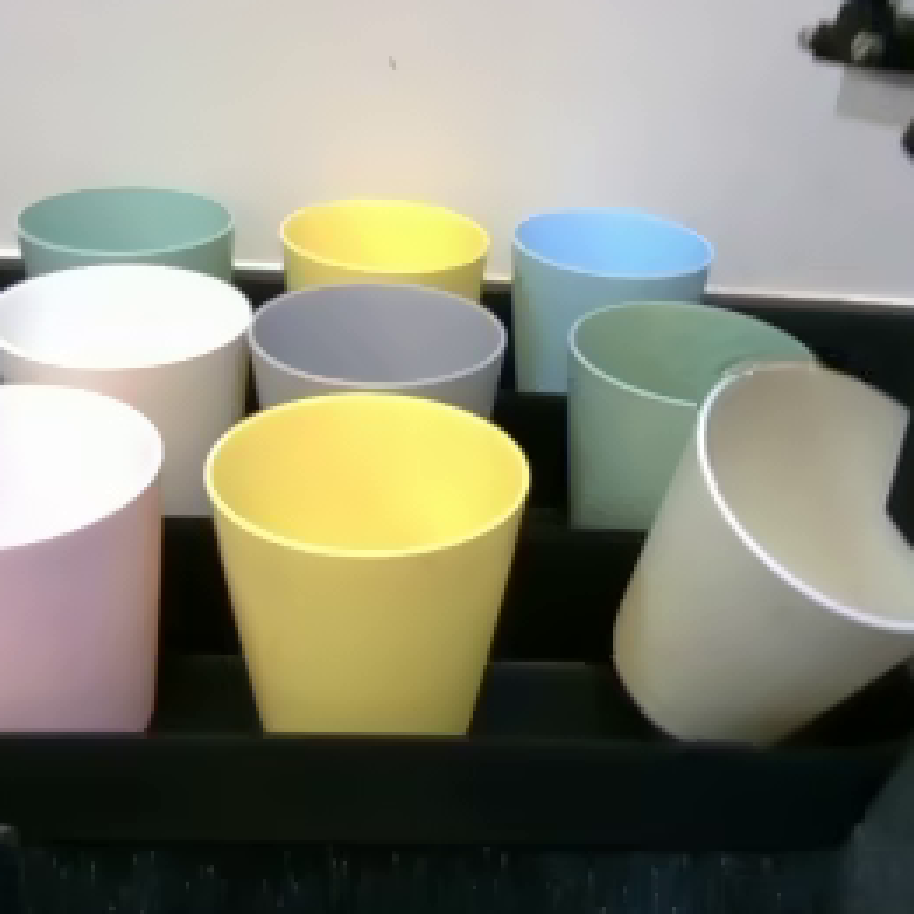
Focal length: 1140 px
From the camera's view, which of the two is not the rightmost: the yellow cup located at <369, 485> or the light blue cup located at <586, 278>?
The yellow cup

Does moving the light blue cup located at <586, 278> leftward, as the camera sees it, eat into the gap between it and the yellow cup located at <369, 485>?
Yes

